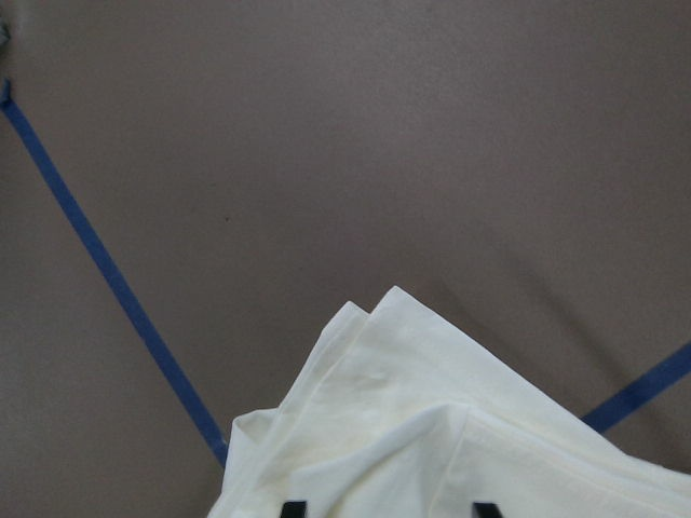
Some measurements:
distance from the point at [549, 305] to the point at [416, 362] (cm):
7
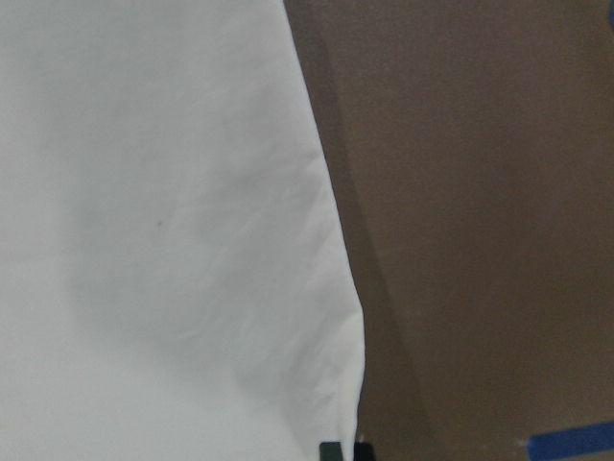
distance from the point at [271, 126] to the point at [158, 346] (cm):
9
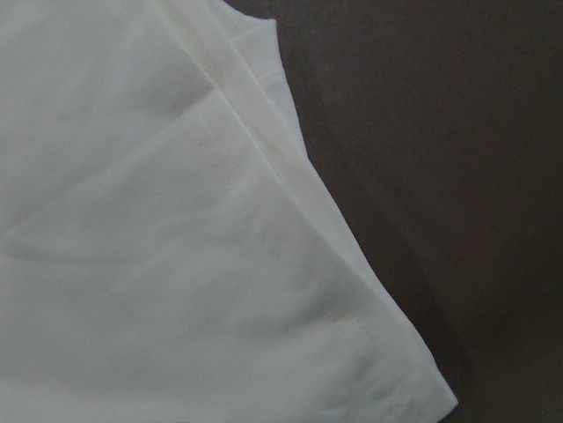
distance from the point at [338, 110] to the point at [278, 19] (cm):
5
